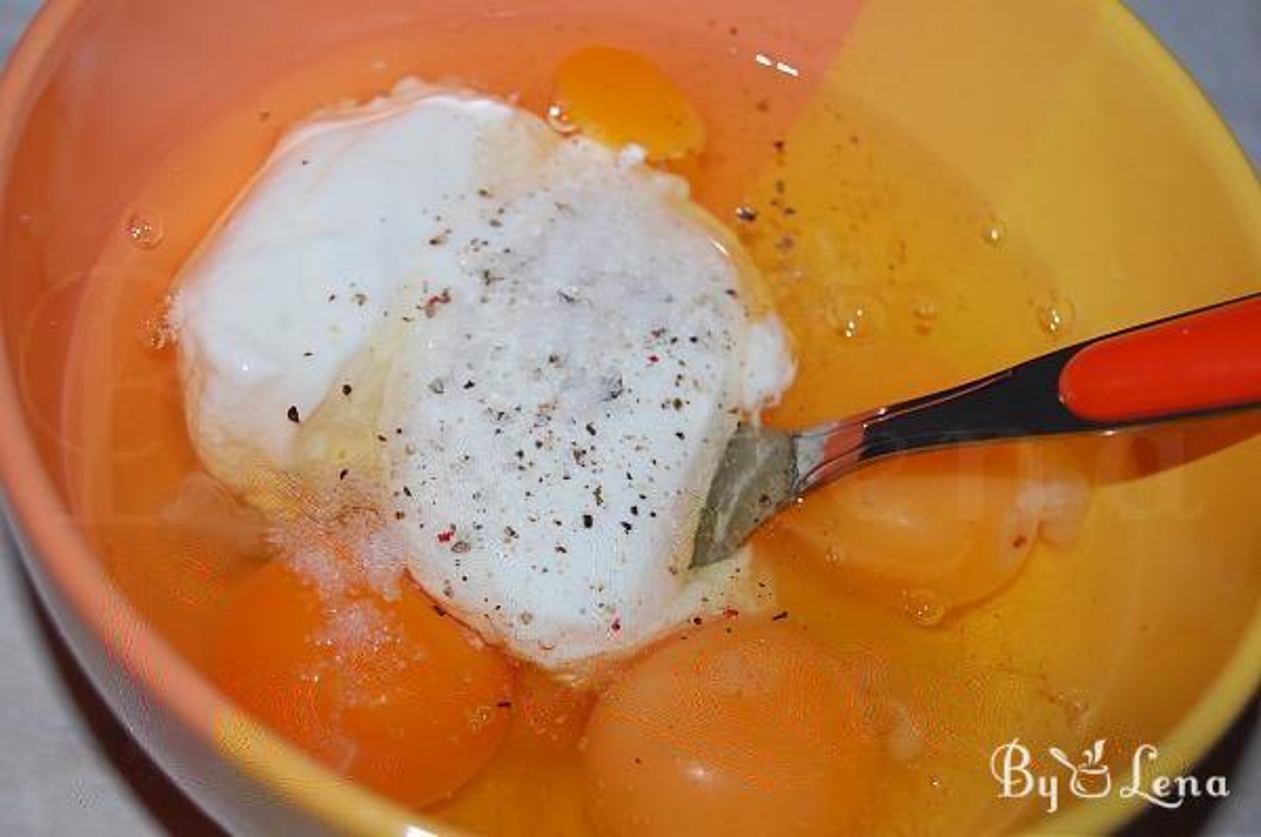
Give the true size of the white creamy mixture seen at (484, 360) along its longest axis. Measure in millimetres. A rough figure will do. Digits only.
=> 87
Along its longest axis, how long is the raw egg seen at (940, 522) (millimetres)? A rough figure will do. Digits only.
=> 43
What depth does the camera see the raw egg seen at (940, 522) at (millimetres)? A rough figure will do. Digits only.
=> 276
